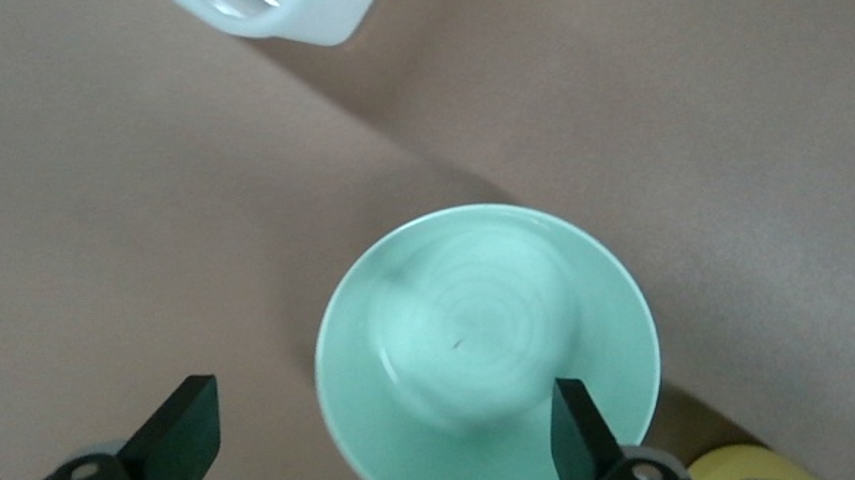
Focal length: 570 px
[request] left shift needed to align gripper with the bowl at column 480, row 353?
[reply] no
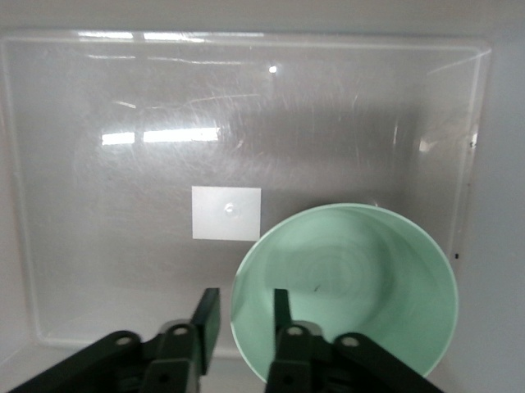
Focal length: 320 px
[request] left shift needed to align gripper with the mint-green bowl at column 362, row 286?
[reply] no
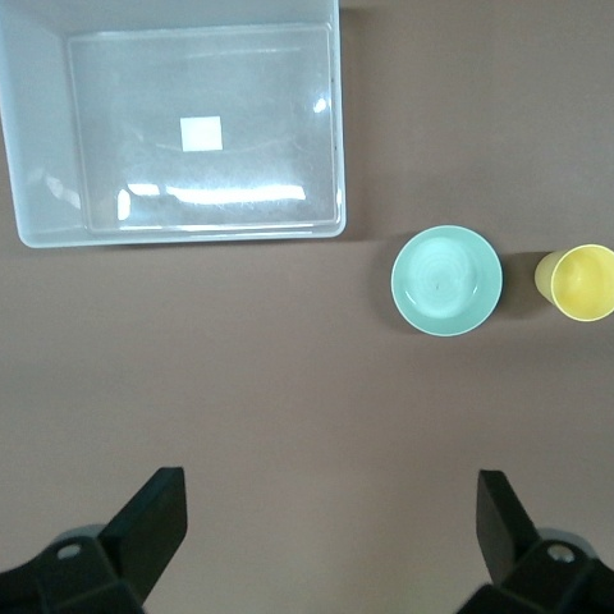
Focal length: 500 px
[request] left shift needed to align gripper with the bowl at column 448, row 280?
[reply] no
